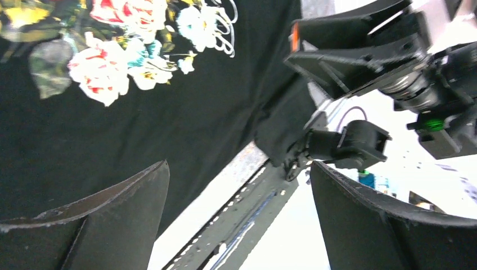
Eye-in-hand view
> is the shirt at [169, 101] on the gripper's right side
nope
> How much farther forward along the tool axis is the shirt at [169, 101] than the fingertips (cm)?
Roughly 12 centimeters.
